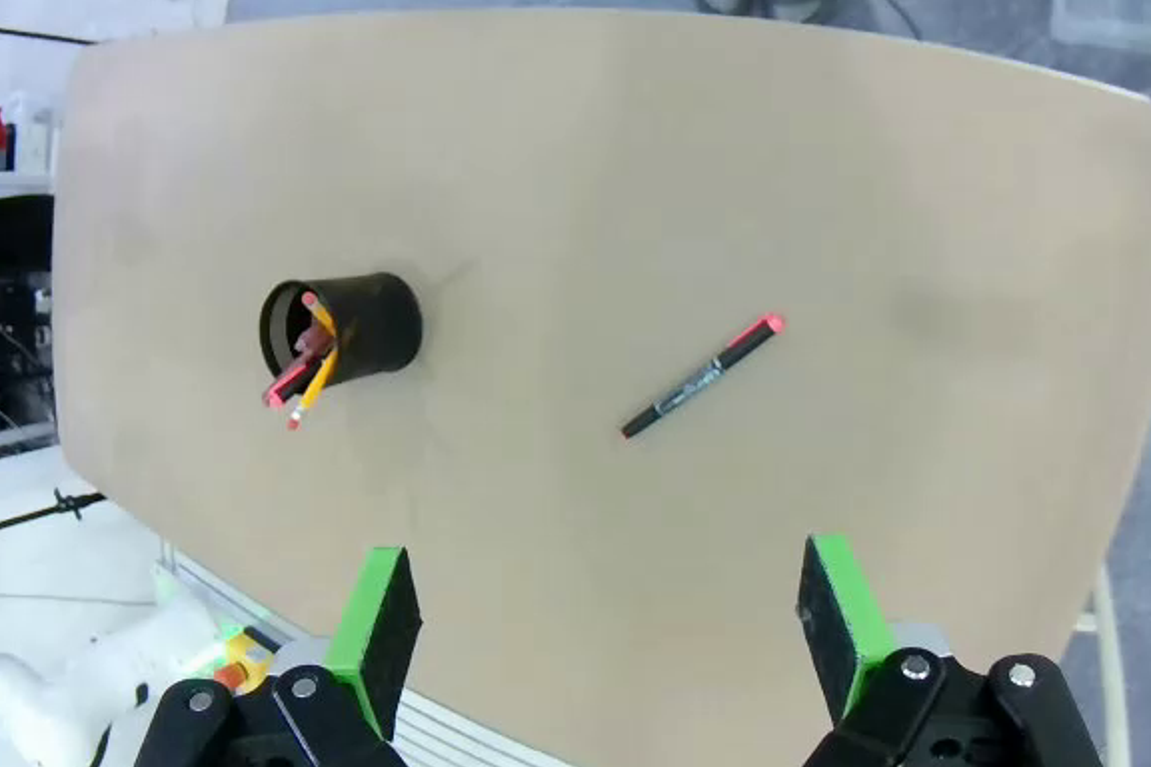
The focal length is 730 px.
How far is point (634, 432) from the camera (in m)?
0.493
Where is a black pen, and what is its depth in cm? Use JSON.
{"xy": [768, 324], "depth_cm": 44.3}
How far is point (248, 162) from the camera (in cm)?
61.6
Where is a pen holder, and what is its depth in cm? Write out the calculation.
Location: (372, 306)
Endpoints: (336, 278), (345, 380)
Span in pixels = √((345 − 336)² + (380 − 278)²) = 102 px
True span ≈ 7.3 cm
Depth = focal length × true span ÷ span in pixels = 730 × 7.3 ÷ 102 = 52.2 cm
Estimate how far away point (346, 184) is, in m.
0.571
